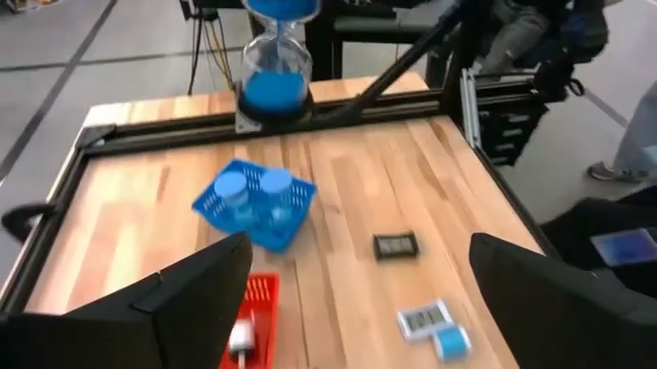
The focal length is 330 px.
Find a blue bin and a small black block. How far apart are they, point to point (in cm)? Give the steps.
Blue bin: pixel (257, 205), depth ≈ 59.1 cm
Small black block: pixel (395, 244), depth ≈ 56.9 cm
Difference across the image ≈ 25.1 cm
Depth difference = 59.1 - 56.9 = 2.2 cm
Distance = √(difference across the image² + depth difference²) = √(25.1² + 2.2²) = 25.2 cm
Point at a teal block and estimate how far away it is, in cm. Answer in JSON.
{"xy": [452, 343], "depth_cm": 44.3}
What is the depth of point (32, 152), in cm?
204.9
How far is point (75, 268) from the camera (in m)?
0.557
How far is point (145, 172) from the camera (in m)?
0.734
